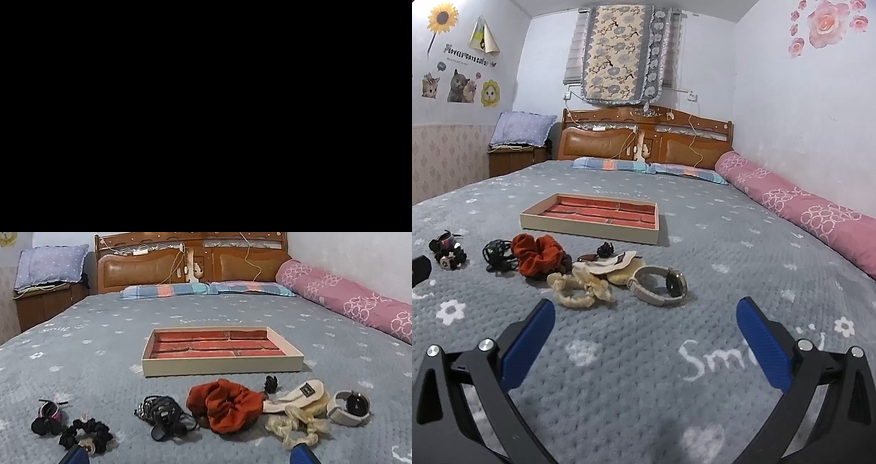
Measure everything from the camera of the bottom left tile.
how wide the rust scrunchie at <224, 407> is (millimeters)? 92
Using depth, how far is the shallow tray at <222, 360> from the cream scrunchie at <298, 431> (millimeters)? 214
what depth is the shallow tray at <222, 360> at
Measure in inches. 18.1
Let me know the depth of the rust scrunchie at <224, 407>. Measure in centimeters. 29.7
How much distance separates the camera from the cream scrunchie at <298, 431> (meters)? 0.288
